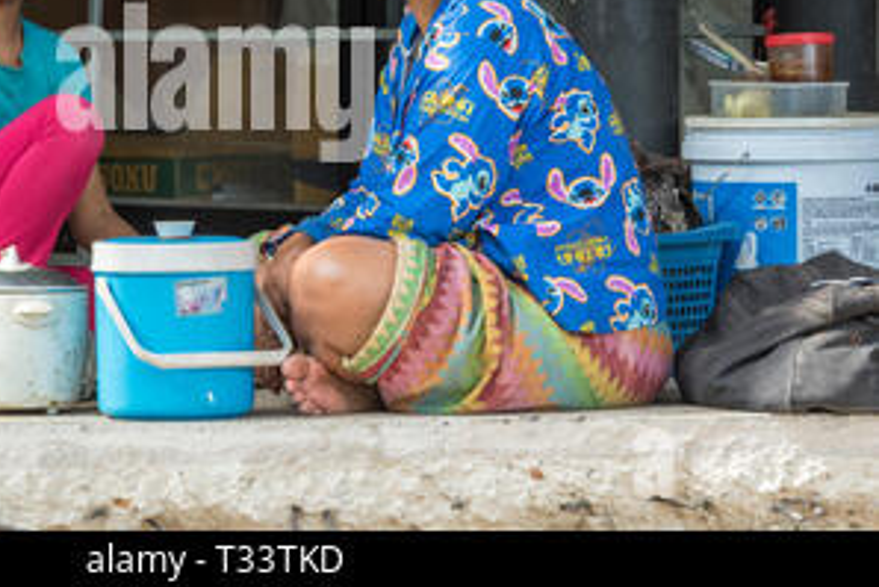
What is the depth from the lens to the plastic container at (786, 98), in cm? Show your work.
Edges: (708, 98), (847, 98)
Real size parallel to the image plane ≈ 27.6 cm
Size in the image = 847 − 708 = 139 px
Focal length ≈ 3920 px
Distance = focal length × real size ÷ size in the image = 3920 × 27.6 ÷ 139 = 778.4 cm
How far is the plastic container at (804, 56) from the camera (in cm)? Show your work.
Edges: (766, 56), (834, 56)
Real size parallel to the image plane ≈ 13.8 cm
Size in the image = 834 − 766 = 68 px
Distance = focal length × real size ÷ size in the image = 3920 × 13.8 ÷ 68 = 795.5 cm
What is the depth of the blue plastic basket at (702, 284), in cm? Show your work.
Edges: (679, 231), (679, 348)
Real size parallel to the image plane ≈ 22.2 cm
Size in the image = 348 − 231 = 117 px
Distance = focal length × real size ÷ size in the image = 3920 × 22.2 ÷ 117 = 743.8 cm
